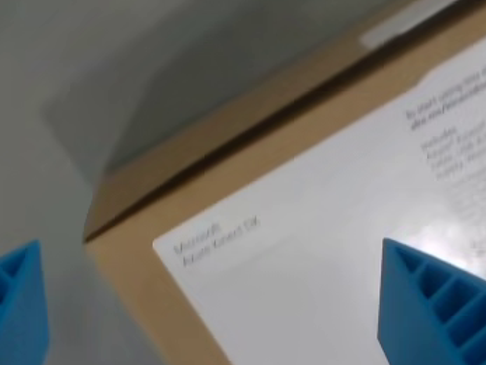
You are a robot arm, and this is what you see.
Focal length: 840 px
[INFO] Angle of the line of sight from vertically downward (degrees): 20
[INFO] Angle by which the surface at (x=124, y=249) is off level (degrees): 2
